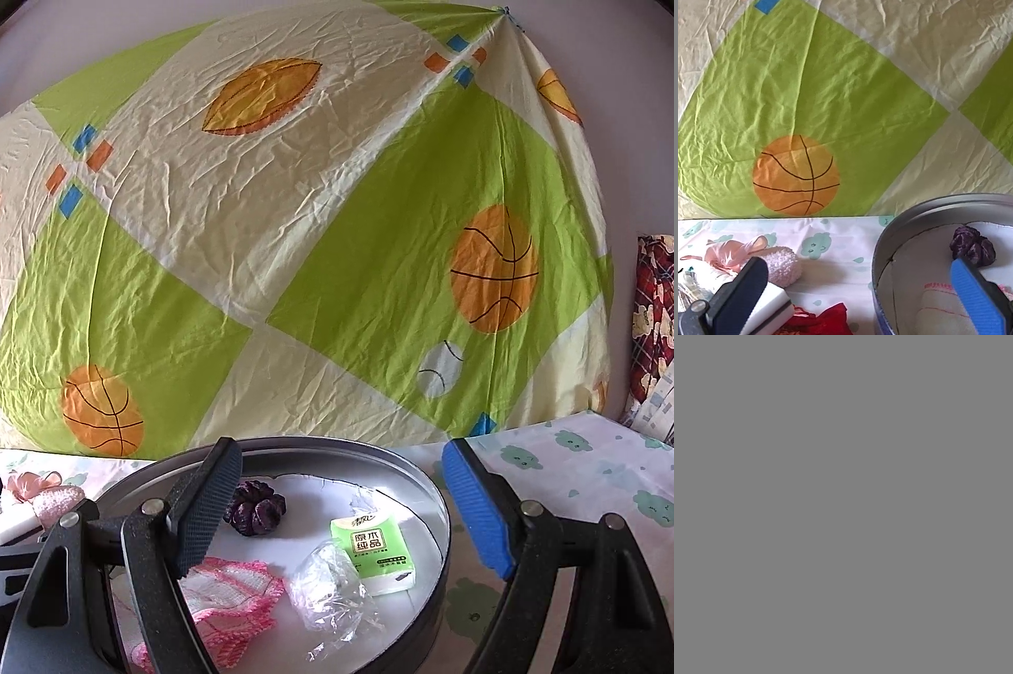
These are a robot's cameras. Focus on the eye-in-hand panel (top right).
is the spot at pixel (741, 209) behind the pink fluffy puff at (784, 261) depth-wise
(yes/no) yes
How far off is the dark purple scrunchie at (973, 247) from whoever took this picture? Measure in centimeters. ~20.1cm
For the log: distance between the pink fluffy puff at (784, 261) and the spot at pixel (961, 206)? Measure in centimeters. ~23.9cm
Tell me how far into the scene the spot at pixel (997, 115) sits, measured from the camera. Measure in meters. ~0.295m
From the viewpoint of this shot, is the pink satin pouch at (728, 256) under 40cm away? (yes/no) yes
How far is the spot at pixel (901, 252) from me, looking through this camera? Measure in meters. ~0.239m
